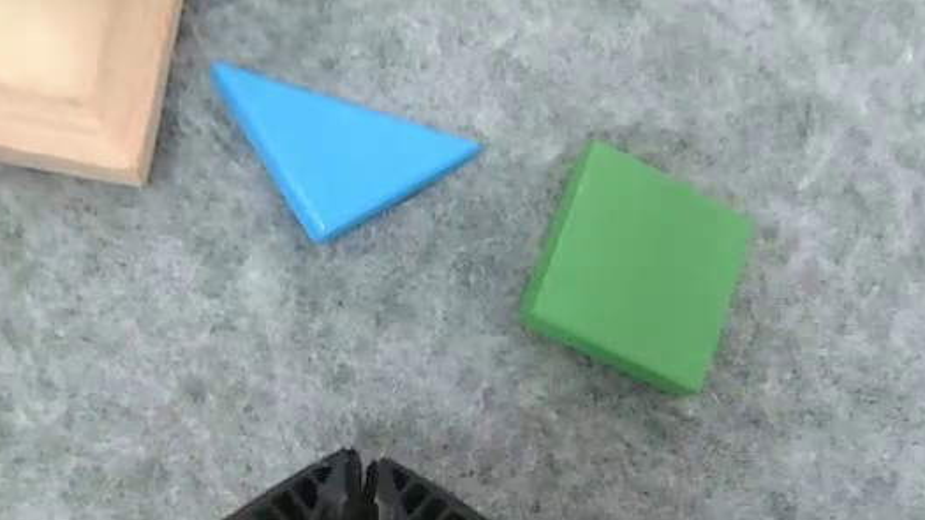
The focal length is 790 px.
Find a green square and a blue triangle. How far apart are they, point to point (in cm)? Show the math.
Green square: pixel (640, 265), depth ~ 14.3 cm
Blue triangle: pixel (337, 157), depth ~ 13.6 cm
Offset across the image ~ 5.6 cm
Depth offset = 14.3 - 13.6 = 0.7 cm
Distance = sqrt(offset across the image**2 + depth offset**2) = sqrt(5.6**2 + 0.7**2) = 5.6 cm
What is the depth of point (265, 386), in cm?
13.7
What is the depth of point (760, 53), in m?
0.164
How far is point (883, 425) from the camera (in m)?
0.160
